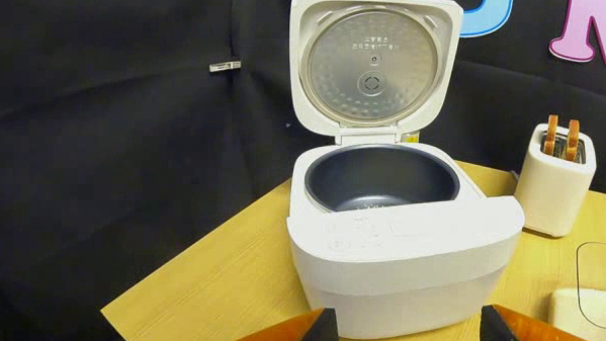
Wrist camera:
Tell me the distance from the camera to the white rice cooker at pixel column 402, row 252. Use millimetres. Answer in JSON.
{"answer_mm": 230}
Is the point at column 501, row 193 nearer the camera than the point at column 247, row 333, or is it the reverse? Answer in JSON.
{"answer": "point at column 247, row 333"}
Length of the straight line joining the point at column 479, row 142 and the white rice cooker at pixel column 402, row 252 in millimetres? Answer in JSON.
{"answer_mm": 591}
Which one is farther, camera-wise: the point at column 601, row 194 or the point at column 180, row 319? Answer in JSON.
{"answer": "point at column 601, row 194"}
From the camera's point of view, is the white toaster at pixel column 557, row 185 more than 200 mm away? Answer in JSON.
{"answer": true}
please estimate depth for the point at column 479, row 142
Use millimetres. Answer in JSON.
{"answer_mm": 686}
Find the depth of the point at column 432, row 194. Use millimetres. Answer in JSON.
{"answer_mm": 434}
